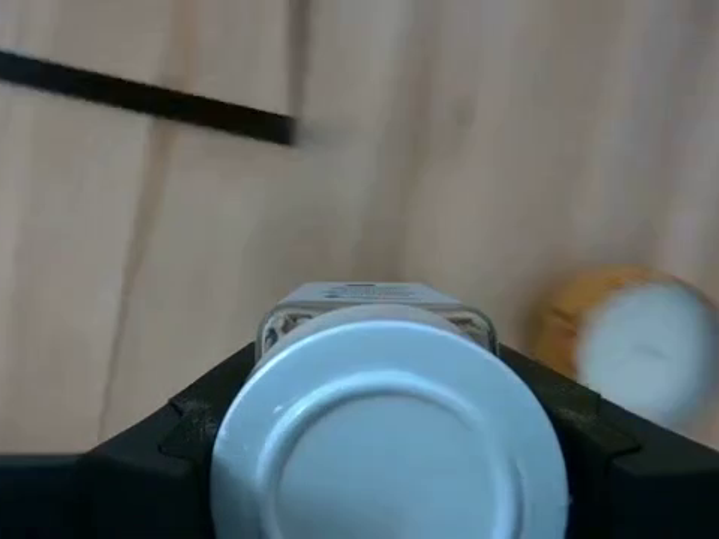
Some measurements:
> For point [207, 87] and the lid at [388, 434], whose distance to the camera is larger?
point [207, 87]
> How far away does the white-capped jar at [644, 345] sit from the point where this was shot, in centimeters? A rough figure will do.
roughly 17 cm
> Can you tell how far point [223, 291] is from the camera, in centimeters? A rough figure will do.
roughly 19 cm
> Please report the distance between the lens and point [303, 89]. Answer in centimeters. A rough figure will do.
roughly 18 cm
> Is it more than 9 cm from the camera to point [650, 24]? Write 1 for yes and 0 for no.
1
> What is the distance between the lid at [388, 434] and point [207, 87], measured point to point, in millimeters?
roughly 157 mm
